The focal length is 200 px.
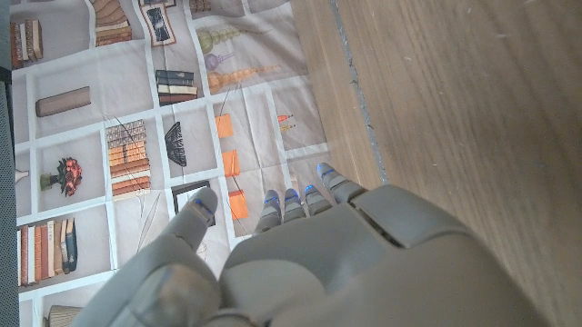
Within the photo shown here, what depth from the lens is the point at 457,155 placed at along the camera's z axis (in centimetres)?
13.8

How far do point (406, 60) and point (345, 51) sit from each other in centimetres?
13.3

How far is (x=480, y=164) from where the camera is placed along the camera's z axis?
0.405 feet

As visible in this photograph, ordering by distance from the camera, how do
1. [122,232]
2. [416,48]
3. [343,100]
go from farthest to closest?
[122,232]
[343,100]
[416,48]

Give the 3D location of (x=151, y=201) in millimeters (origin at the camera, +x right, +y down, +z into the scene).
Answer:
(-341, 77, 514)

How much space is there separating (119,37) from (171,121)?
0.292 metres

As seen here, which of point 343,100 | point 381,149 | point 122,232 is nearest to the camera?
point 381,149

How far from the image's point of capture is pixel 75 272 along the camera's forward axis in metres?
0.498

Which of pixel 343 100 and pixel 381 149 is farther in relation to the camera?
pixel 343 100

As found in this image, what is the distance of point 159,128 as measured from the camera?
53.8 centimetres

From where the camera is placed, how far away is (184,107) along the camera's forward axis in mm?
543

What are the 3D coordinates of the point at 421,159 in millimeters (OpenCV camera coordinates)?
(117, -7, 176)

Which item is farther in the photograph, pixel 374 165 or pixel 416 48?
pixel 374 165

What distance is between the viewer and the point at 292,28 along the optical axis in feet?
1.885

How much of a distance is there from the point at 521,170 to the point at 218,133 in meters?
0.528

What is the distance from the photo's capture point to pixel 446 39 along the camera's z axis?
12.5cm

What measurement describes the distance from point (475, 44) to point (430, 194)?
4.20 inches

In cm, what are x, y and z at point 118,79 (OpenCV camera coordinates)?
(-46.3, -22.5, 56.1)

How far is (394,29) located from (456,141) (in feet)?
0.326

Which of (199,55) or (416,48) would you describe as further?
(199,55)

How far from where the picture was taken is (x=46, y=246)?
508 millimetres

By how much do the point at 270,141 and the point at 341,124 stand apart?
0.213 meters

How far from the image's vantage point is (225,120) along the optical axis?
53.5cm
